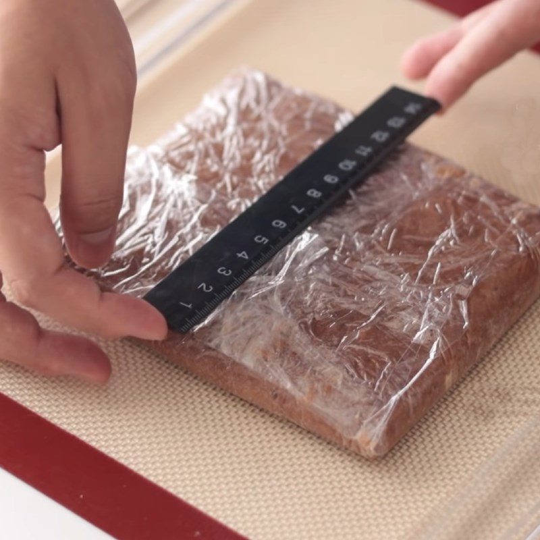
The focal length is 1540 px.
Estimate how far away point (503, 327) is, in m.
0.55
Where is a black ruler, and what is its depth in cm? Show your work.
Location: (288, 208)
Edge pixels: (163, 313), (422, 96)
Apparent size = √((422 − 163)² + (313 − 96)²) = 338 px
True size ≈ 12.7 cm
Depth = focal length × true size ÷ apparent size = 1540 × 12.7 ÷ 338 = 57.9 cm
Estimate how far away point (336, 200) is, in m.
0.59
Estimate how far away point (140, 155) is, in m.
0.61
